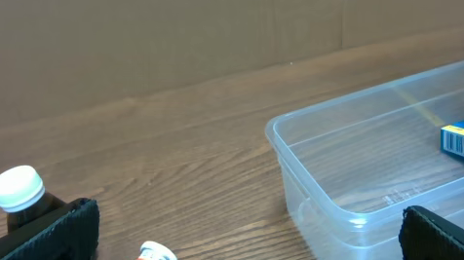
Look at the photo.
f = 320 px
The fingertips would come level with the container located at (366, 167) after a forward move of 214 mm.
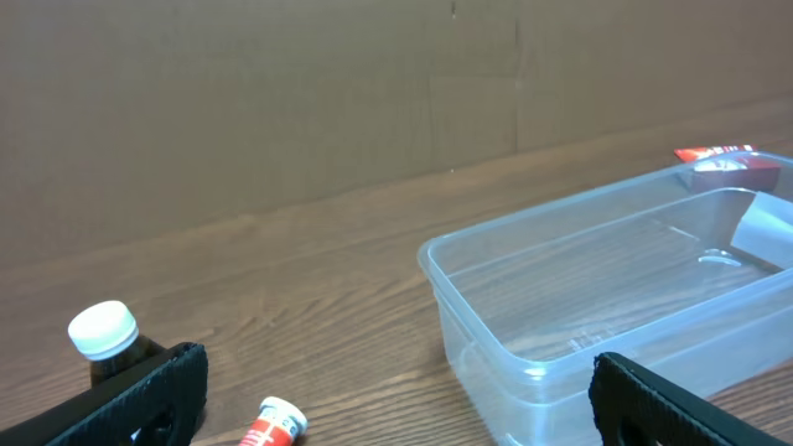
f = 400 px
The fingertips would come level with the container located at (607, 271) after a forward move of 232 mm.
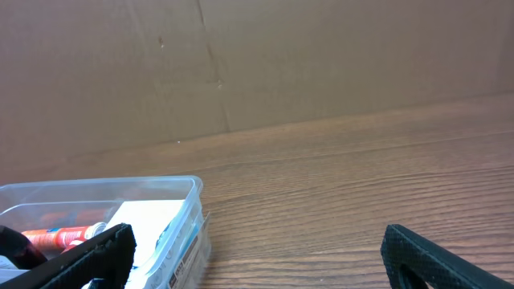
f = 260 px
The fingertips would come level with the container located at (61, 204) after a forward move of 183 mm.
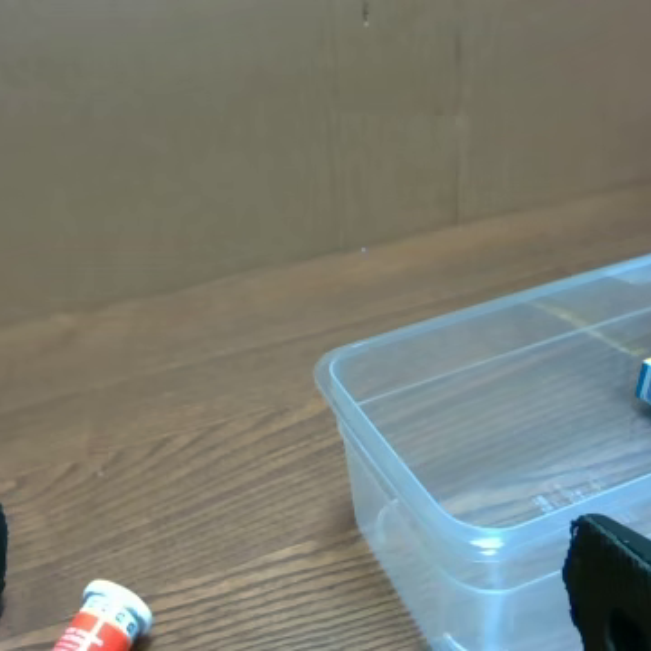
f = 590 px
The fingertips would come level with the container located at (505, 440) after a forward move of 215 mm.
